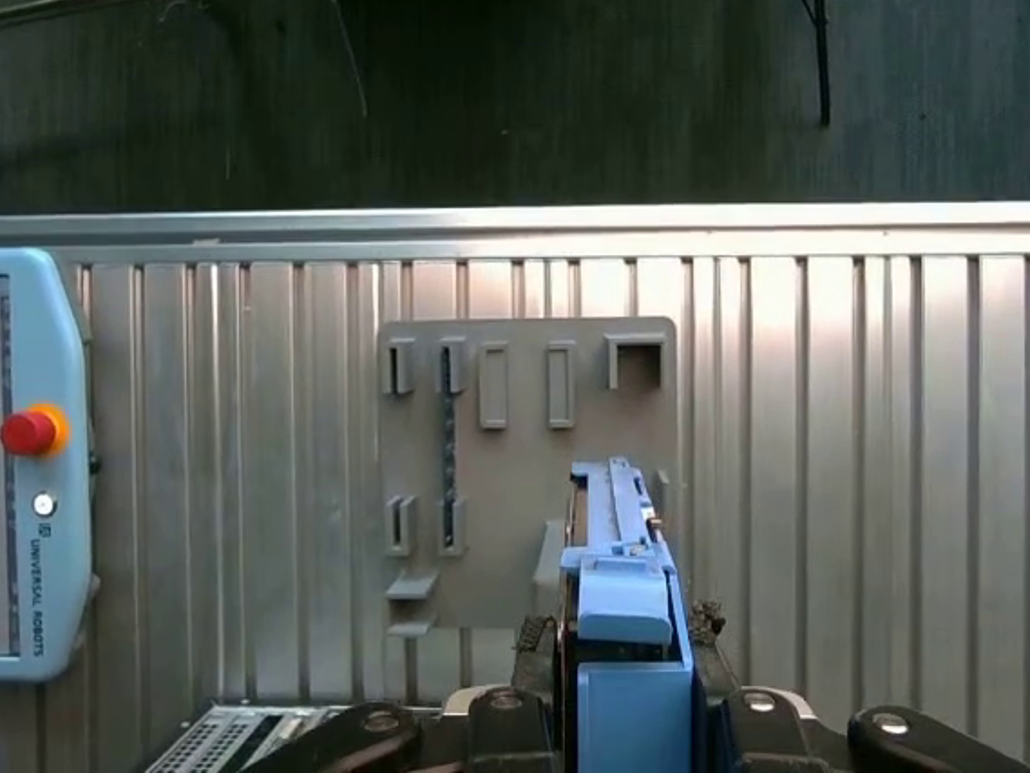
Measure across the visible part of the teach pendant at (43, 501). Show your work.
Actual size ≈ 28.6 cm
Endpoints: (43, 252), (43, 679)
Size in the image = 679 - 252 = 427 px
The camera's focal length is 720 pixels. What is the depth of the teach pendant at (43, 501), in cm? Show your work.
Distance = focal length · actual size / size in the image = 720 · 28.6 / 427 = 48.2 cm
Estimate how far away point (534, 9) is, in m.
1.28
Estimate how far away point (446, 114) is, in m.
1.29
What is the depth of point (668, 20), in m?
1.26
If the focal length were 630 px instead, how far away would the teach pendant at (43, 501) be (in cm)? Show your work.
Distance = focal length · actual size / size in the image = 630 · 28.6 / 427 = 42.2 cm
